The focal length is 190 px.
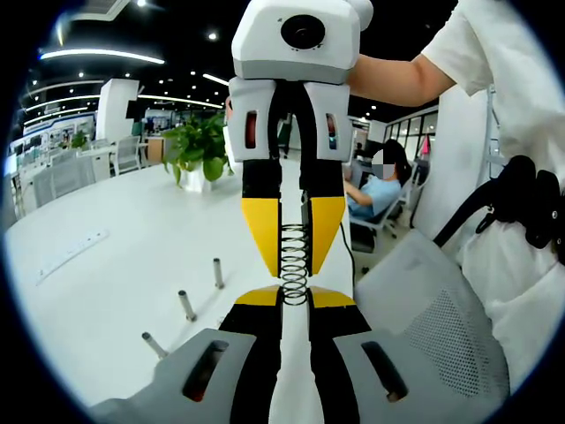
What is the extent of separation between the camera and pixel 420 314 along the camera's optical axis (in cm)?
17.6

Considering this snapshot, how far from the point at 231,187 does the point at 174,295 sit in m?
0.583

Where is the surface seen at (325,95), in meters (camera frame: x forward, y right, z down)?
(0.105, 0.023, -0.072)

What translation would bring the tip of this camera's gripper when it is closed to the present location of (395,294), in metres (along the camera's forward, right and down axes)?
(0.118, 0.158, 0.077)

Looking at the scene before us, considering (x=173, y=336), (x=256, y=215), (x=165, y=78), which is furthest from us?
(x=165, y=78)

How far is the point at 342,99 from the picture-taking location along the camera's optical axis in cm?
10.6

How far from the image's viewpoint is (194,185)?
65.1 centimetres

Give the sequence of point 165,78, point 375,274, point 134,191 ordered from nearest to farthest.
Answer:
point 375,274 → point 134,191 → point 165,78

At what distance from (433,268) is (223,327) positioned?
0.265m

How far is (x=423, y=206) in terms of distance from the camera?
7.680 ft

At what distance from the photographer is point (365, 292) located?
293 millimetres

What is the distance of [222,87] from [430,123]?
6089mm

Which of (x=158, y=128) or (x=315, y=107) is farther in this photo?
(x=158, y=128)

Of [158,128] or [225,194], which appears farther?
[158,128]

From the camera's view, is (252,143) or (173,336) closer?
(252,143)

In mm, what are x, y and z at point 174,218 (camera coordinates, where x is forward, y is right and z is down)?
(454, -326, 33)

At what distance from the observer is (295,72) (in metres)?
0.094

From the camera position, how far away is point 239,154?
9.9 cm

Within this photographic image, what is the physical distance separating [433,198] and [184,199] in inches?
111.48

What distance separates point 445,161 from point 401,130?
10.741 ft

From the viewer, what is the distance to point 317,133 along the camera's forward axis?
0.343 feet

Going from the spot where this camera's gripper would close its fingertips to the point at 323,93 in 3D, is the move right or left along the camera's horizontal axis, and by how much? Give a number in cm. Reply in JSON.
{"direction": "right", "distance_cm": 1.8}

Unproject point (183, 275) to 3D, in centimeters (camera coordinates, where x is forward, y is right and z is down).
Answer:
(28.4, -19.5, 12.4)

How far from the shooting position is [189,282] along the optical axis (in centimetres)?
27.2

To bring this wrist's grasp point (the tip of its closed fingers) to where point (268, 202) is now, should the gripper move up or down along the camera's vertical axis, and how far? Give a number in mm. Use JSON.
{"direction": "up", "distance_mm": 61}

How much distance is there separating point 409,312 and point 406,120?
571.0cm

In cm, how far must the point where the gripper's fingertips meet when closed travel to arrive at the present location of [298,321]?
17.4
